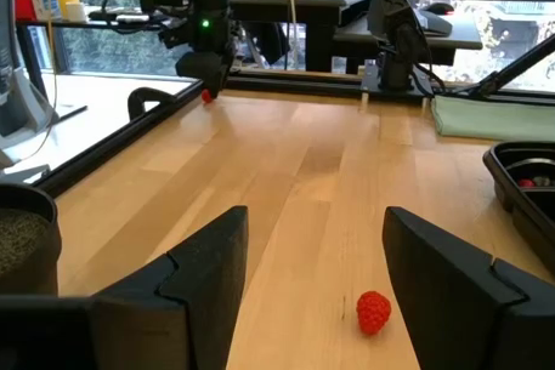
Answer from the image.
Q1. To move the red raspberry near (375, 309) off the picture by the shortest route, should it be slid left or right?
A1. right

Q2. Would shoving the red raspberry near (375, 309) rightward bring it closer to the middle of the picture?
A2. no

